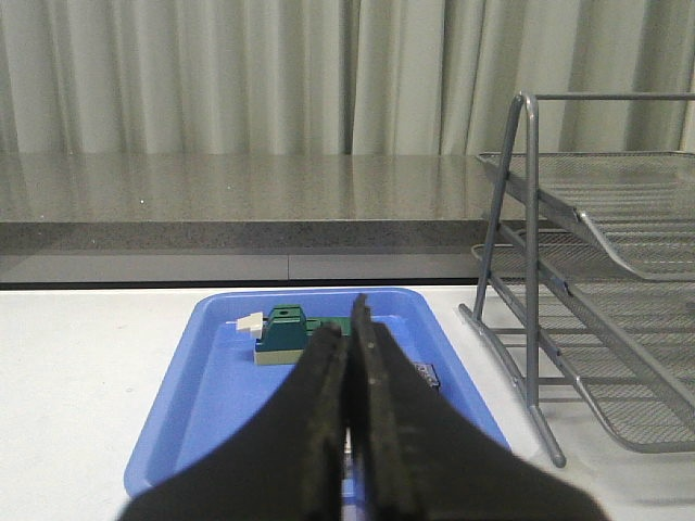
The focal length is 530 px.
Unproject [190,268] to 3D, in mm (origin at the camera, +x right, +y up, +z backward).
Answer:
(-218, -44, -735)

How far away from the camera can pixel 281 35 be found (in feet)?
4.169

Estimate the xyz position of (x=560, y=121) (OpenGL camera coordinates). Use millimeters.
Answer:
(547, 297, -1380)

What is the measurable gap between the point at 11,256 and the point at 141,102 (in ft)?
2.255

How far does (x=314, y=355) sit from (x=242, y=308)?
1.779 ft

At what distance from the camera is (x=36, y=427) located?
17.69 inches

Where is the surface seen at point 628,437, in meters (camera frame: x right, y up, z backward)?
(0.190, -0.137, -0.365)

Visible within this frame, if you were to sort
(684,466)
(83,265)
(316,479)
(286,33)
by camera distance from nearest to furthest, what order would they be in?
(316,479)
(684,466)
(83,265)
(286,33)

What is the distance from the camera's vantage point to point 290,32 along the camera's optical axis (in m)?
1.287

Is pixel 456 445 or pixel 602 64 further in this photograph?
pixel 602 64

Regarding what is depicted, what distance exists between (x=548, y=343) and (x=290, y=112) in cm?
102.7

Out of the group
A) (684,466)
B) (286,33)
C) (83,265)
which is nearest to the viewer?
(684,466)

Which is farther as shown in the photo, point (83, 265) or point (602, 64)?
point (602, 64)

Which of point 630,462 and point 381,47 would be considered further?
point 381,47

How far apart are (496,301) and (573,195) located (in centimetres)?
16.6

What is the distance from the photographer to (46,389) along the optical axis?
504 mm

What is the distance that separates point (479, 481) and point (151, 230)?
70.5cm

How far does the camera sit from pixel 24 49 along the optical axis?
123.5cm

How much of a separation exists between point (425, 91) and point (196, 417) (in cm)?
107.1

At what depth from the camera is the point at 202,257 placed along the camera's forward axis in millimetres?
730

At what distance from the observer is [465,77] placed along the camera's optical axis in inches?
52.47

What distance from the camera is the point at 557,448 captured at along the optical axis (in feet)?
1.340

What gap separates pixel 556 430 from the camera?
0.450 metres
